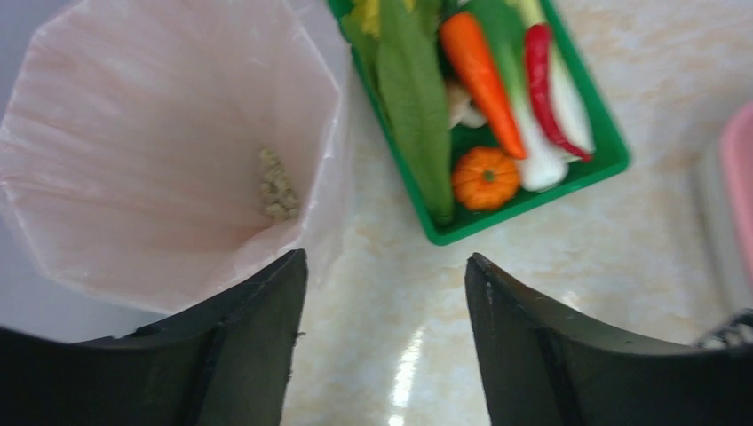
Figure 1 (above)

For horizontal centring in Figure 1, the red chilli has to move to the left.
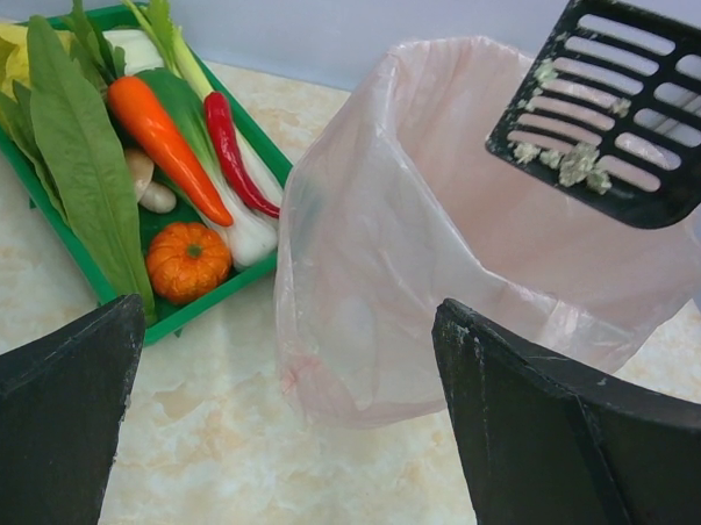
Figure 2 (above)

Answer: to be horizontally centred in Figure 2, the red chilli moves right.
